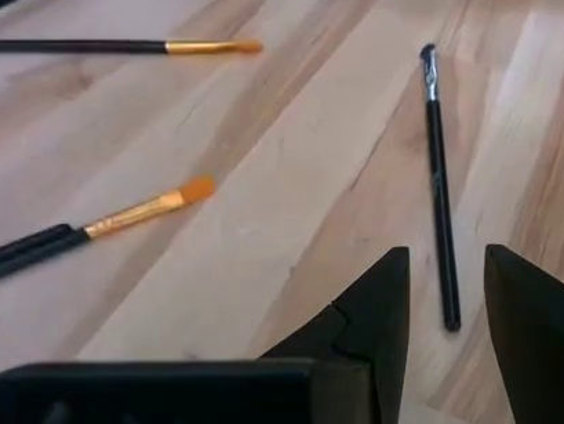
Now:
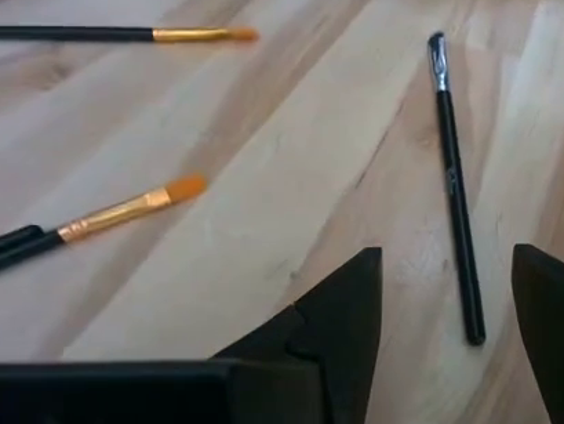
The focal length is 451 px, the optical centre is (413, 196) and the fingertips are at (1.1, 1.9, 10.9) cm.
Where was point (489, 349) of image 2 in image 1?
[463, 335]
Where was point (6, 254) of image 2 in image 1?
[40, 249]
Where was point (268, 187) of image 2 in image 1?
[271, 189]
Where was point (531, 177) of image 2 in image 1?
[510, 182]
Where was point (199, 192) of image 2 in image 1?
[209, 194]
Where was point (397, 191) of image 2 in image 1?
[387, 193]
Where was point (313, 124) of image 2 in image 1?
[312, 132]
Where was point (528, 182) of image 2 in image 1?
[507, 187]
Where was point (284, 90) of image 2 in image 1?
[286, 100]
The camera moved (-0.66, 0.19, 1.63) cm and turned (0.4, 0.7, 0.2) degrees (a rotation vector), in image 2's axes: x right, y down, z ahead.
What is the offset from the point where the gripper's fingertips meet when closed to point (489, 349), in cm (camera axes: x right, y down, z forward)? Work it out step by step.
Same point in image 1: (463, 335)
Lens distortion: small
Corrected for the turn = (463, 335) rotated by (-0.4, -0.7, -0.2) degrees = (458, 338)
Shift in x = 458 - 489 = -31 px
Pixels from centre = 458 - 413 = 45 px
Depth = (focal length × move right - pixels from centre × move ahead) / shift = (451 × (-0.66) - 45 × 1.63) / (-31) = (-297.66 - 73.35) / (-31) = -371.01 / (-31) = 12.0 cm
Right of the camera = (x - centre x) × depth / focal length = (489 - 413) × 12.0 / 451 = 2.0 cm
Down from the camera = (y - centre y) × depth / focal length = (349 - 196) × 12.0 / 451 = 4.1 cm
Offset = (right, down, depth) - fingertips = (2.0, 4.1, 12.0) - (1.1, 1.9, 10.9) = (0.9, 2.2, 1.1) cm
Between the fingers? no
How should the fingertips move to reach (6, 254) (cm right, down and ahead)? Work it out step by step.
Same point in image 1: (40, 249)
Lens distortion: small
Corrected for the turn = (40, 249) rotated by (-0.4, -0.7, -0.2) degrees = (30, 254)
Shift in x = 30 - 6 = 24 px
Pixels from centre = 30 - 413 = -383 px
Depth = (focal length × move right - pixels from centre × move ahead) / shift = (451 × (-0.66) - (-383) × 1.63) / 24 = (-297.66 - (-624.29)) / 24 = 326.63 / 24 = 13.6 cm
Right of the camera ≈ -12.5 cm
Down from the camera ≈ 1.8 cm
Offset = (right, down, depth) - fingertips = (-12.5, 1.8, 13.6) - (1.1, 1.9, 10.9) = (-13.6, -0.1, 2.7) cm
Between the fingers? no
